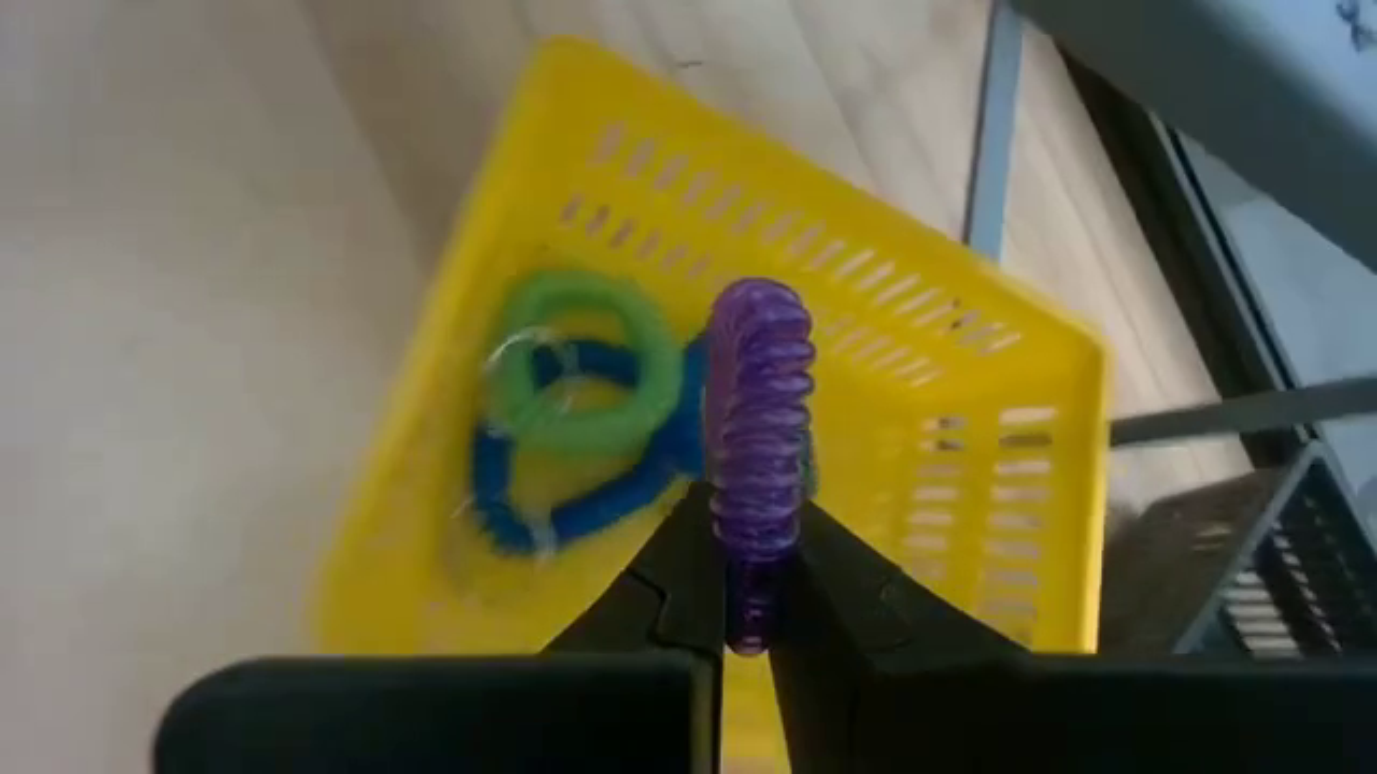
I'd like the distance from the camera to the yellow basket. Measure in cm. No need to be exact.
15 cm.

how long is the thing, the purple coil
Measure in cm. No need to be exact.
5 cm.

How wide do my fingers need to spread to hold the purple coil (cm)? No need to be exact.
1 cm.

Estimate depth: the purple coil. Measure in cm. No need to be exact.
8 cm.

